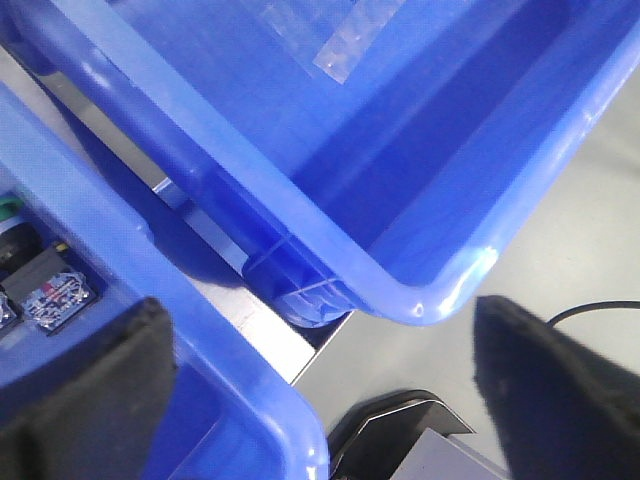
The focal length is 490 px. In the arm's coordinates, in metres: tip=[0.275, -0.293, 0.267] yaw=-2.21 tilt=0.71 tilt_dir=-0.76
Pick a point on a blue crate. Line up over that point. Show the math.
Blue crate: pixel (372, 144)
Spot straight below the gripper: (296, 372)
Offset right in the image ~ 0.068 m
Offset up in the image ~ 0.180 m
Image right, in the arm's axes = (cos(yaw), sin(yaw)) = (cos(-2.21), sin(-2.21)) = (-0.597, -0.803)
Image up, in the arm's axes = (-sin(yaw), cos(yaw)) = (0.803, -0.597)
Move = offset right * image right + offset up * image up = 0.068 * (-0.597, -0.803) + 0.180 * (0.803, -0.597) = (0.104, -0.162) m
Target = tip + move = (0.275, -0.293) + (0.104, -0.162) = (0.379, -0.455) m
Length of the move = sqrt(0.104**2 + (-0.162)**2) = 0.193 m
Already lined up (within 0.02 m)? 0.193 >= 0.02, so no
